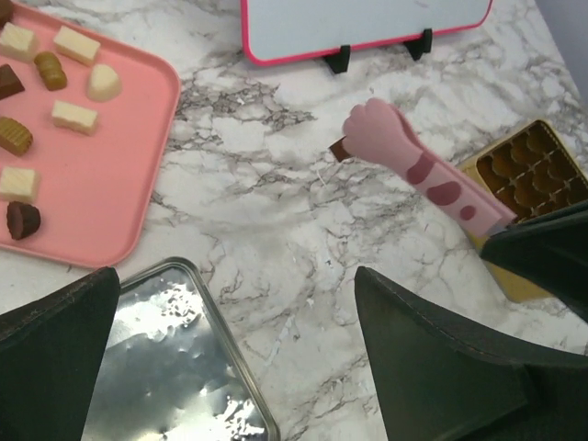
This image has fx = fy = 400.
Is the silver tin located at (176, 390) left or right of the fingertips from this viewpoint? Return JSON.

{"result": "left"}

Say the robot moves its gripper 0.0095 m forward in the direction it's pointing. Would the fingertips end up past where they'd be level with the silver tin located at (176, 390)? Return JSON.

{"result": false}

